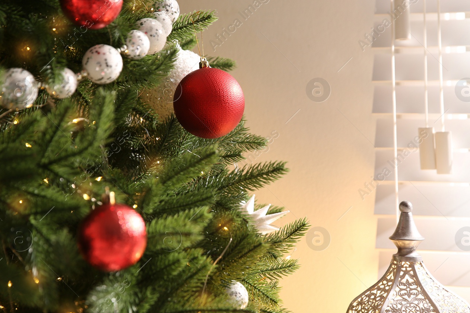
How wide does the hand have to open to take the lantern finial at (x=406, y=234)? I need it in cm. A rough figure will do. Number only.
4
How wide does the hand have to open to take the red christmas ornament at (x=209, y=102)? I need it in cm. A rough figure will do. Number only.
8
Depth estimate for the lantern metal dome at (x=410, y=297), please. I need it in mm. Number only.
810
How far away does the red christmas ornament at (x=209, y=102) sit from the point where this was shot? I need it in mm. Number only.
674
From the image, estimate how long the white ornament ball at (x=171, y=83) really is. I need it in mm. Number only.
83
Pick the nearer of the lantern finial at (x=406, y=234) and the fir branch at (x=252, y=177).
fir branch
